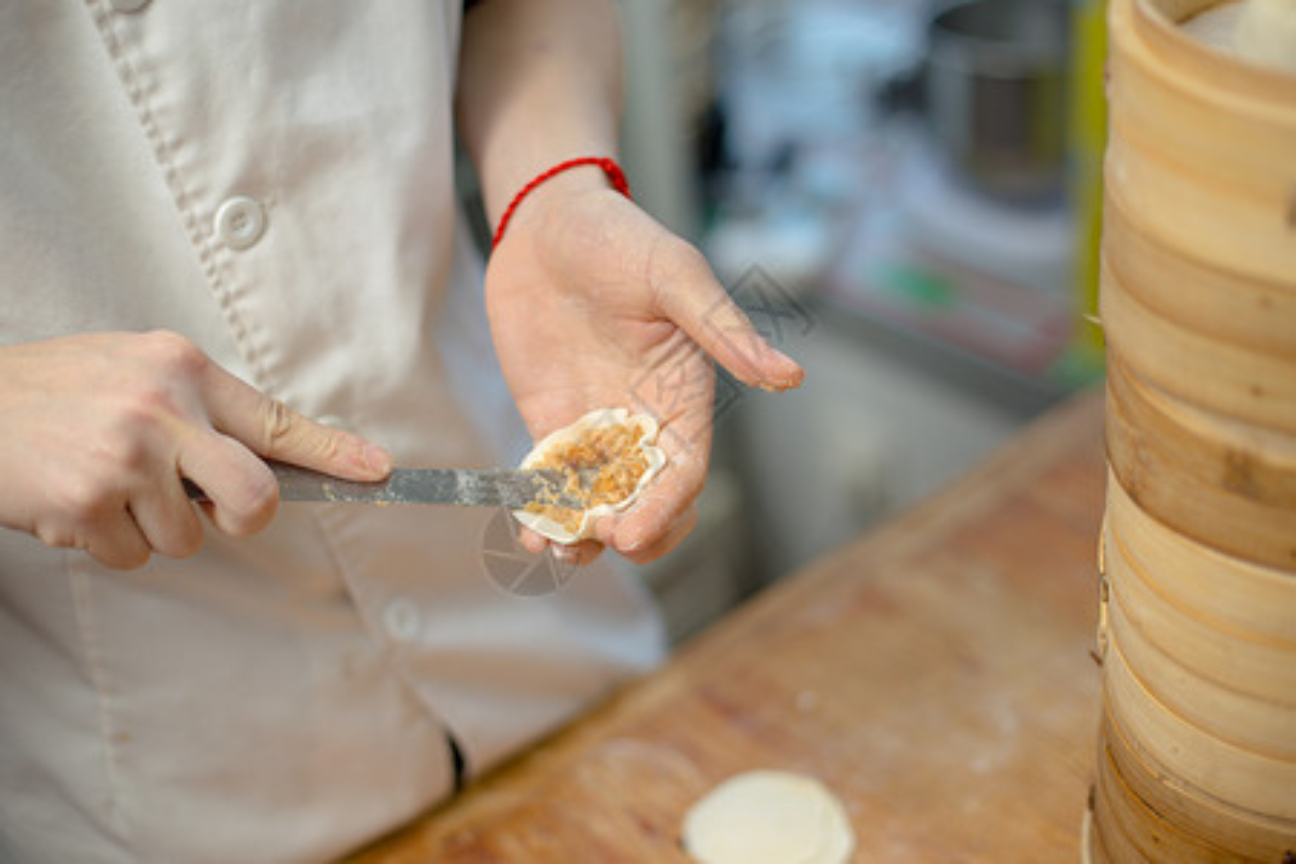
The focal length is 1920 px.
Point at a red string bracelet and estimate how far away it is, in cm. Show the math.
Pixel: (554, 171)
Endpoints: (499, 217), (617, 165)
Apparent size = √((617 - 499)² + (217 - 165)²) = 129 px
Physical size ≈ 5.3 cm
Depth = focal length × physical size / apparent size = 1920 × 5.3 / 129 = 78.9 cm
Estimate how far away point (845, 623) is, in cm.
91.4
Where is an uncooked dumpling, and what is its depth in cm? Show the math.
Pixel: (594, 470)
Endpoints: (531, 528), (652, 419)
Apparent size = √((652 - 531)² + (528 - 419)²) = 163 px
Physical size ≈ 6.3 cm
Depth = focal length × physical size / apparent size = 1920 × 6.3 / 163 = 74.2 cm
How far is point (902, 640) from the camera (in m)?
0.899
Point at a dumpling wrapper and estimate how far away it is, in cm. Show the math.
Pixel: (574, 436)
Endpoints: (534, 531), (646, 416)
Apparent size = √((646 - 534)² + (531 - 416)²) = 161 px
Physical size ≈ 6.1 cm
Depth = focal length × physical size / apparent size = 1920 × 6.1 / 161 = 72.7 cm
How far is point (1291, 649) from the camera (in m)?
0.580
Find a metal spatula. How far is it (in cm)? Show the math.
Pixel: (421, 488)
Endpoints: (185, 485), (583, 505)
Apparent size = √((583 - 185)² + (505 - 485)²) = 399 px
Physical size ≈ 14.4 cm
Depth = focal length × physical size / apparent size = 1920 × 14.4 / 399 = 69.3 cm
